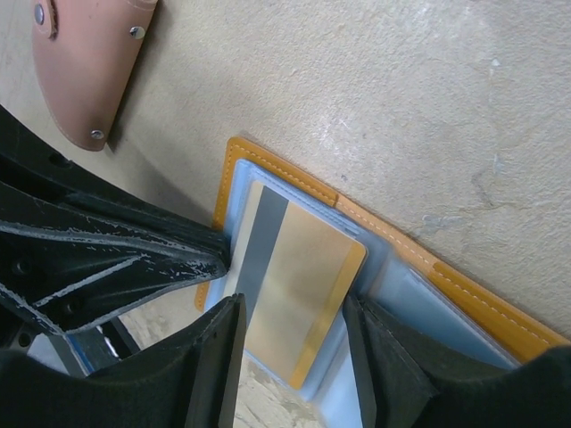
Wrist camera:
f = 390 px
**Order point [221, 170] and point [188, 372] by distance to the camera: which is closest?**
point [188, 372]

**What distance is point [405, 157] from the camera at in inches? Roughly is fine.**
5

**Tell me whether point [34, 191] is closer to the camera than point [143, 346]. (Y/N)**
Y

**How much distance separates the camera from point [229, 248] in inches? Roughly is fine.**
7

